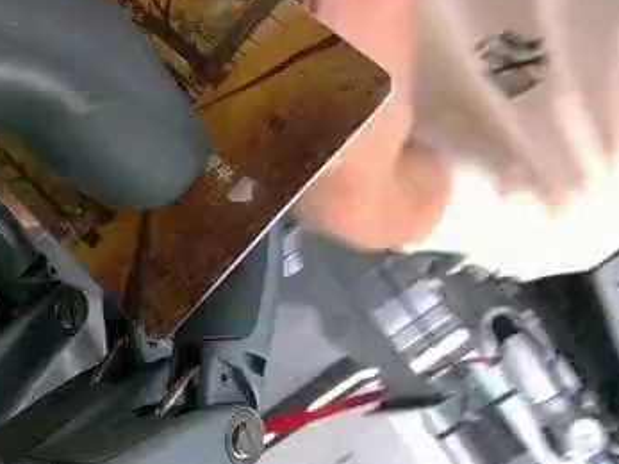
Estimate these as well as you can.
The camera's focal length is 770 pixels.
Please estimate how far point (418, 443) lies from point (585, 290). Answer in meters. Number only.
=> 4.573
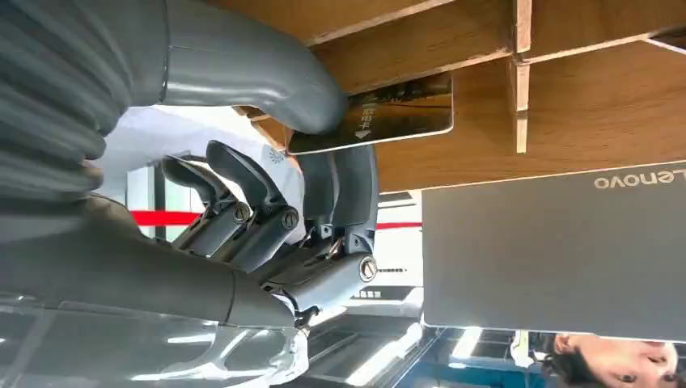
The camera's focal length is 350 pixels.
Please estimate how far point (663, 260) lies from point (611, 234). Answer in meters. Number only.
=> 0.035
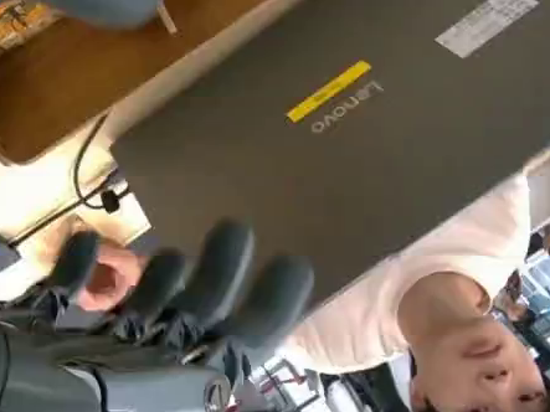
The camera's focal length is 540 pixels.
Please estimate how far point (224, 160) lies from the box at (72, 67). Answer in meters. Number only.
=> 0.207
